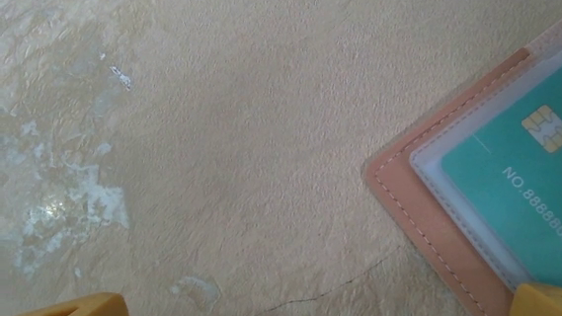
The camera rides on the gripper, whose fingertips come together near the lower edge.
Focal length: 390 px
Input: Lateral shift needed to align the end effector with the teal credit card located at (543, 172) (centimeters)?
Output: I'd say 5.7 centimeters right.
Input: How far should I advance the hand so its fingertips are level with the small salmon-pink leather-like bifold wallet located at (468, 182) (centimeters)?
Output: Roughly 1.8 centimeters.
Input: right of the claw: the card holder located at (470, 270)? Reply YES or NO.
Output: YES
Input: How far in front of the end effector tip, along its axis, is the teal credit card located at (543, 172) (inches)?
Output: The teal credit card located at (543, 172) is 0.6 inches ahead.
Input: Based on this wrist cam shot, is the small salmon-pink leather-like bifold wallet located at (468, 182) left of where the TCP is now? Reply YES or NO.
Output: NO
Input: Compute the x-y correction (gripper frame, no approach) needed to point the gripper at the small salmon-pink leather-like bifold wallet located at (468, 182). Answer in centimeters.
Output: The sideways and vertical offset from the gripper's axis to the small salmon-pink leather-like bifold wallet located at (468, 182) is 3.9 centimeters right and 2.4 centimeters up.
